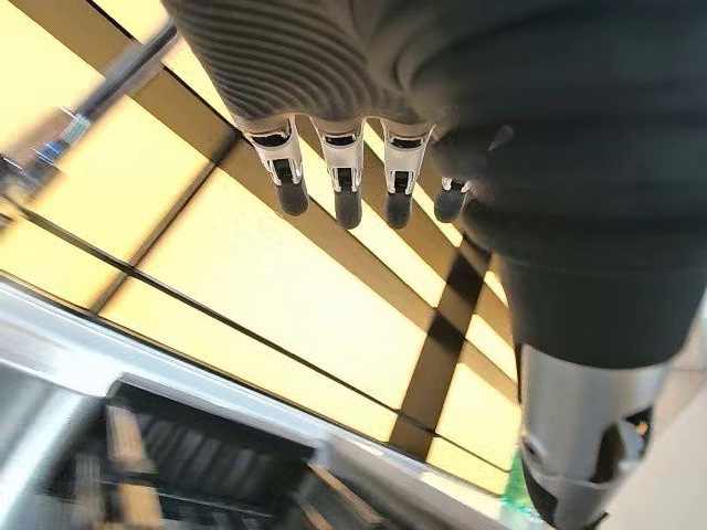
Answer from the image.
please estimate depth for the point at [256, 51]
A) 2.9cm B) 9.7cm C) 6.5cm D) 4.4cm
C
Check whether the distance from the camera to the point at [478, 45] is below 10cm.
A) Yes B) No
A
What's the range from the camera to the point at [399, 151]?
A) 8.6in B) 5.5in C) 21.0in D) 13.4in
B
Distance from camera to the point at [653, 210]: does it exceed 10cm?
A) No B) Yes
A
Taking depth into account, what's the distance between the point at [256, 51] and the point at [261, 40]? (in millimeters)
3mm
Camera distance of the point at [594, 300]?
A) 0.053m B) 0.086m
A
